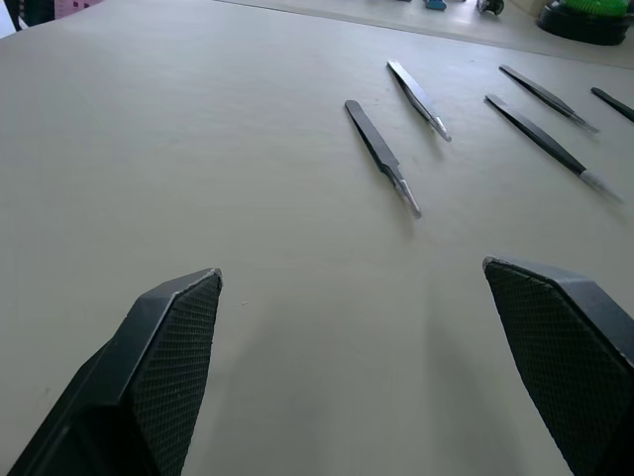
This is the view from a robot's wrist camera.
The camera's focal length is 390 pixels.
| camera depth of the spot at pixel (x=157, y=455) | 6 cm |
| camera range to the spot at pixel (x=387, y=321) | 12 cm |
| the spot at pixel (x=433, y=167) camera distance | 19 cm |
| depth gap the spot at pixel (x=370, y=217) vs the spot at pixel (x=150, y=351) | 9 cm |
